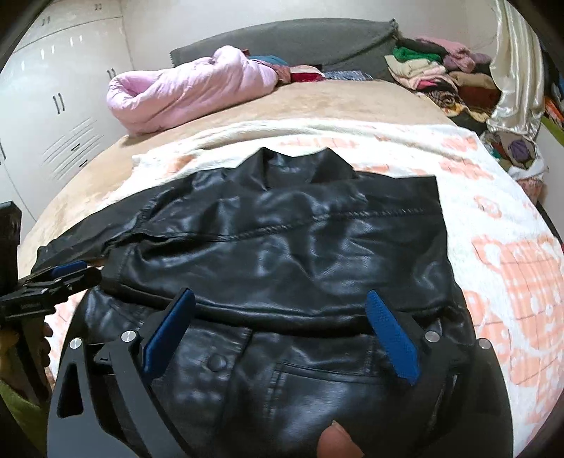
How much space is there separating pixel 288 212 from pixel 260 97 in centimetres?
102.5

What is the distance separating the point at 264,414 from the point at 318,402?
1.56 inches

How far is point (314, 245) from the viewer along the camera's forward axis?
0.723 ft

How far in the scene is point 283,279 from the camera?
0.205 m

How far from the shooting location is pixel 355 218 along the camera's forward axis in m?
0.219

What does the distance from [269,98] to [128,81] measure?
78.1cm

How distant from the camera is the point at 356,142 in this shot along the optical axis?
423 millimetres

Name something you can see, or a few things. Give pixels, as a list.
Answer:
- peach-patterned blanket (512, 275)

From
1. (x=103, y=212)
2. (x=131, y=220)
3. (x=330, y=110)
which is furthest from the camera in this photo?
(x=330, y=110)

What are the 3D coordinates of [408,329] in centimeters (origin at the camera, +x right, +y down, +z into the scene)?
(5.2, 4.0, 7.0)

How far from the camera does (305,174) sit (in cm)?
32.7

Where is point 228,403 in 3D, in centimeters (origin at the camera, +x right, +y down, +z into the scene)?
(-3.9, 13.0, 12.1)

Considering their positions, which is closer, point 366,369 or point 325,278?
point 366,369

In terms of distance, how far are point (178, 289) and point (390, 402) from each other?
0.220m

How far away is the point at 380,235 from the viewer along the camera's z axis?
20.5cm

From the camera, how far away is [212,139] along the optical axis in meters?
0.491

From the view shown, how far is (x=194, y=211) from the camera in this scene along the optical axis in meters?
0.268

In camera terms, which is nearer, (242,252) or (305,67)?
(242,252)
